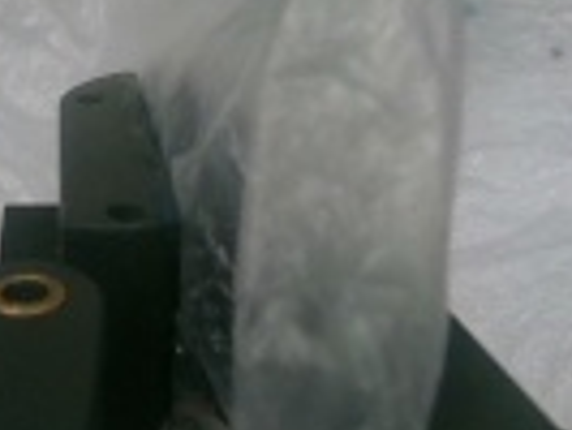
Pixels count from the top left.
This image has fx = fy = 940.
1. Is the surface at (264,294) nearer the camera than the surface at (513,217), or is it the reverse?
The surface at (264,294).
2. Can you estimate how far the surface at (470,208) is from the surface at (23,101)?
0.087 metres.
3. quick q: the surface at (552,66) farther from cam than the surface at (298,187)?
Yes.
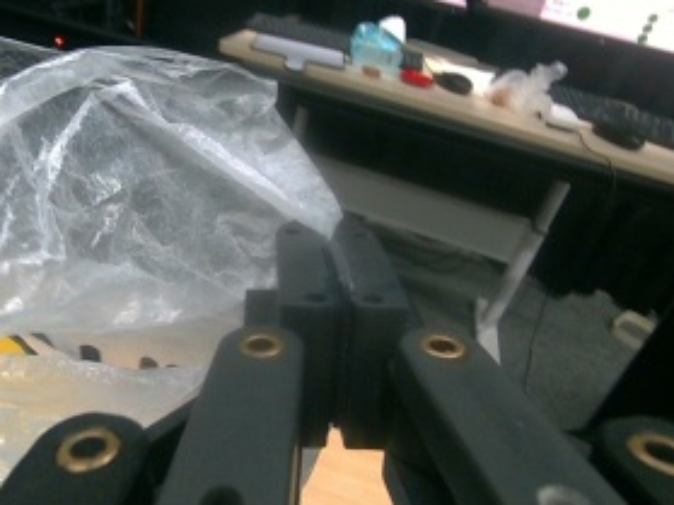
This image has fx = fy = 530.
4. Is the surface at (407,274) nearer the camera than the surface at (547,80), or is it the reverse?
The surface at (547,80).
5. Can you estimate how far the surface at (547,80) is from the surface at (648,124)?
0.262 metres.
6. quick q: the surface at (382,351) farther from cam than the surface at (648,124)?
No.
